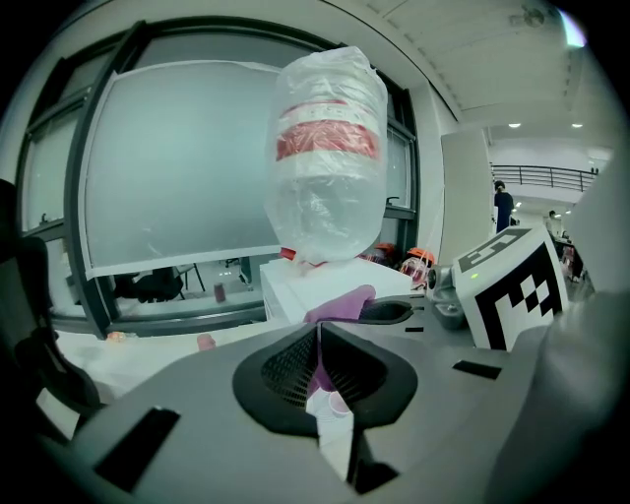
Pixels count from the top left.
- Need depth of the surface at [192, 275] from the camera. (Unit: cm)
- 166.3 cm
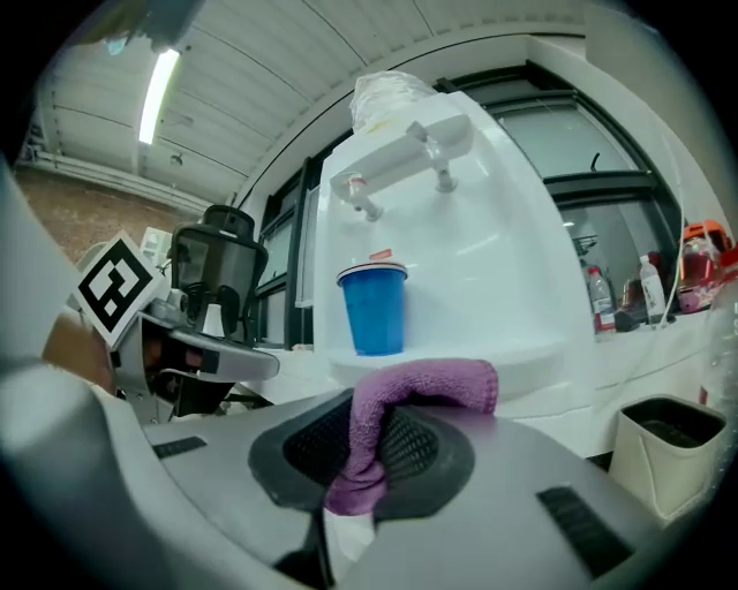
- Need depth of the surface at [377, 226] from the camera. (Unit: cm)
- 23.5 cm
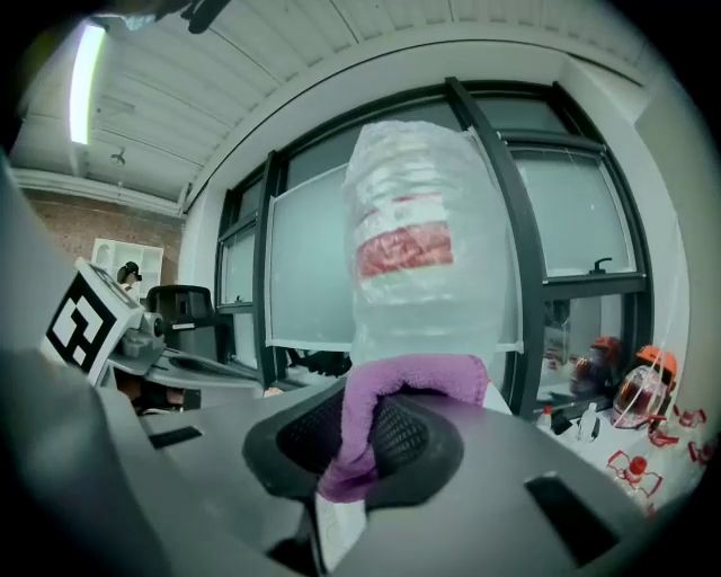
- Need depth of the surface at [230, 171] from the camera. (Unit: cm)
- 144.0 cm
